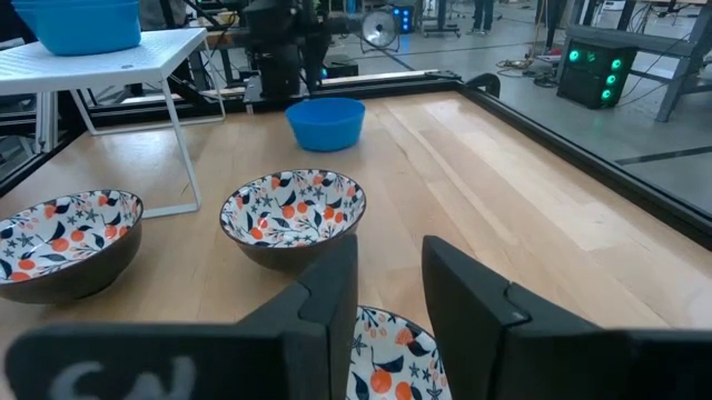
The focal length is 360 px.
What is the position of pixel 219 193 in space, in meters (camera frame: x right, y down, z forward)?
(-0.171, -0.010, 0.451)

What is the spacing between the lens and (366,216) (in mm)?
391

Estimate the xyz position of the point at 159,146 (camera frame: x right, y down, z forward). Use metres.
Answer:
(-0.324, -0.091, 0.591)

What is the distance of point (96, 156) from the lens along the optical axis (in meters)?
0.57

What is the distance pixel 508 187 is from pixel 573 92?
297.9cm

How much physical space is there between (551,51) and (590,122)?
52.65 inches

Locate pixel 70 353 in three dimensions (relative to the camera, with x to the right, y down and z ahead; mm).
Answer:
(-27, 14, 34)

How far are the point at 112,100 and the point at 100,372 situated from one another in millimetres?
894

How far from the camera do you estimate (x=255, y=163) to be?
52.3cm

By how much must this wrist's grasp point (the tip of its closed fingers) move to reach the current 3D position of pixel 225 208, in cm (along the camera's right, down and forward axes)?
(-12.0, -1.3, 19.1)

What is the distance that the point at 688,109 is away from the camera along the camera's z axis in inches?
104.02

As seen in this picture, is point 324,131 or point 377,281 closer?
point 377,281

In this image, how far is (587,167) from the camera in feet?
1.55

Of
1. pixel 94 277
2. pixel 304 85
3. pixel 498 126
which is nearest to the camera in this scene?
pixel 94 277

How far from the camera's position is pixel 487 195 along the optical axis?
0.41 metres

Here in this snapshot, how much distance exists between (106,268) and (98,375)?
0.30 meters

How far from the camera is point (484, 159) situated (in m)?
0.50

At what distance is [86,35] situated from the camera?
421 millimetres

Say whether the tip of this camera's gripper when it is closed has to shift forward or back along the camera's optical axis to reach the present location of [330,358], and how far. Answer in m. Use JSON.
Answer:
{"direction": "back", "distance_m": 0.046}

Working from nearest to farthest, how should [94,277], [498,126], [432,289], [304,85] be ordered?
1. [432,289]
2. [94,277]
3. [498,126]
4. [304,85]

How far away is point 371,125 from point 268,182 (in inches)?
12.86

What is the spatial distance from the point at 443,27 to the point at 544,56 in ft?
4.13

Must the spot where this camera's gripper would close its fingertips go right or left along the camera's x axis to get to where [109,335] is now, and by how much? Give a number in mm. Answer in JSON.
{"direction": "left", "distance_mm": 34}

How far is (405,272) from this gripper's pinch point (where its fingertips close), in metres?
0.20

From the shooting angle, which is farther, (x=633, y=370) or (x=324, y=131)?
(x=324, y=131)

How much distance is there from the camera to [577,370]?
0.04 metres

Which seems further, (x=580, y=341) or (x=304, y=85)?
(x=304, y=85)
